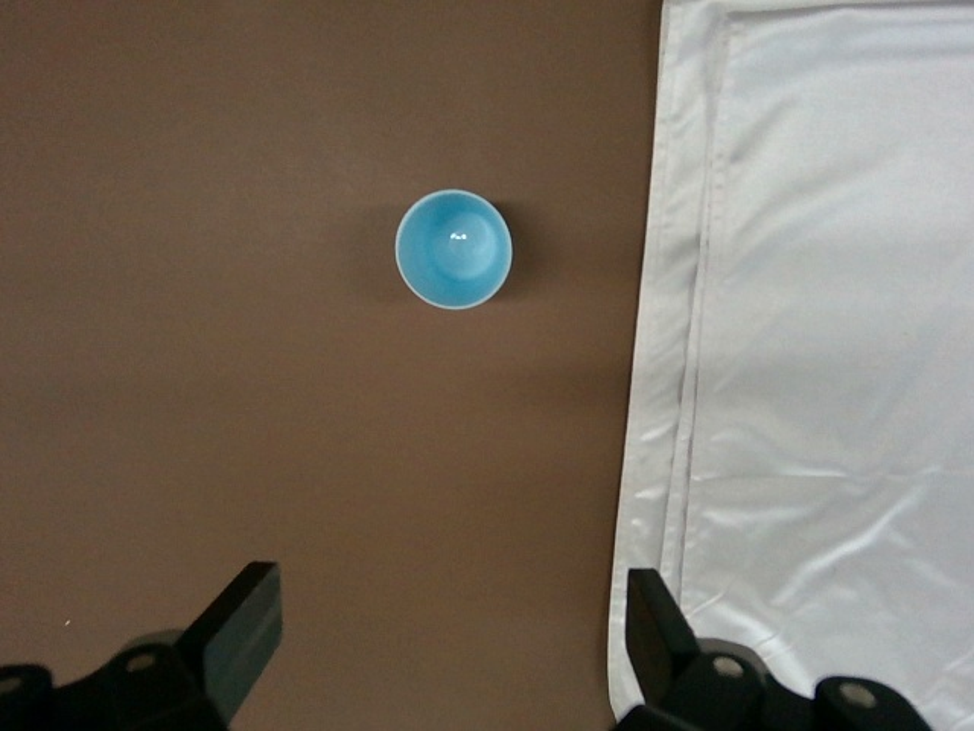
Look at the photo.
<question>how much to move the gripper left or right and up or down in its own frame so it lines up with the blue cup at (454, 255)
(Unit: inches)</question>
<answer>It's 0.8 inches to the left and 5.0 inches up in the gripper's frame.</answer>
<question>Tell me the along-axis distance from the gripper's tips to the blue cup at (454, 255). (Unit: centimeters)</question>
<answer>30.7 centimeters.</answer>
